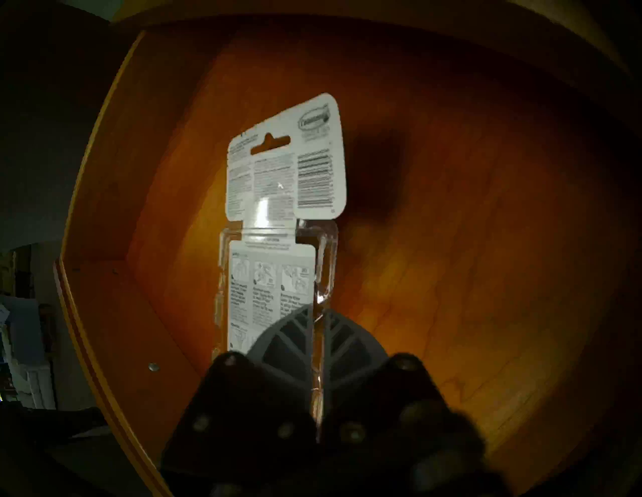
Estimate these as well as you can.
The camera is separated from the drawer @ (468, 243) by 4.7 inches.
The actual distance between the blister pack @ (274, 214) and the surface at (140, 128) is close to 8.0 inches.
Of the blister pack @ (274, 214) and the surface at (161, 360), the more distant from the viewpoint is the surface at (161, 360).
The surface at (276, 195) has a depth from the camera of 5.0 inches.
